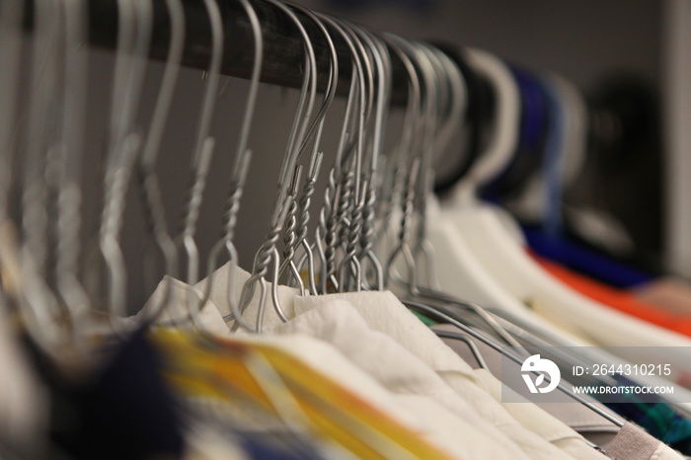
Prompt: Tell me the distance from the viewpoint to the white plastic hanger @ x=443, y=229. Measure in m. Digits only.
Response: 0.514

Prompt: Tell me the distance from the viewpoint to the silver hanger @ x=342, y=171. Measure in m. Digits only.
Response: 0.411

Prompt: Tell me the distance from the viewpoint to pixel x=262, y=373. Measure in m. Digits only.
Response: 0.317

Prompt: Tell me the distance from the viewpoint to the navy blue garment @ x=584, y=260. Measure in m. Digits only.
Response: 0.581

Prompt: Tell me the distance from the viewpoint to pixel x=89, y=184. Measure in m. Digits only.
Response: 0.504

Prompt: Tell me the distance from the viewpoint to pixel x=223, y=359. Measure in m. Digits only.
Response: 0.323

Prompt: I want to know how far pixel x=142, y=384 is from the camera. Measure in m. Digits only.
Response: 0.288

